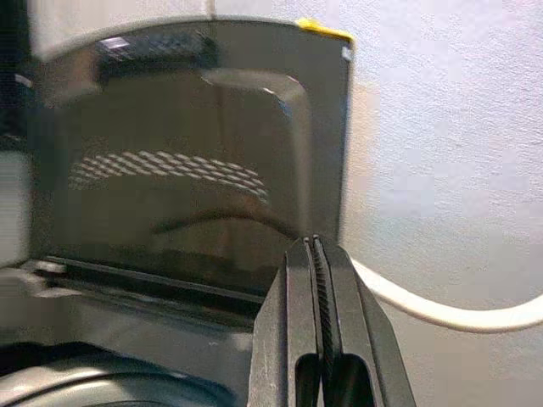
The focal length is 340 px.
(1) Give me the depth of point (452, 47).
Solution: That's 16.1 inches.
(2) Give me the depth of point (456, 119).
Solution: That's 16.4 inches.
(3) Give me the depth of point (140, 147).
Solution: That's 14.4 inches.
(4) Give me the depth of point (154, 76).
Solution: That's 13.9 inches.
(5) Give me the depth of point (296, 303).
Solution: That's 3.0 inches.
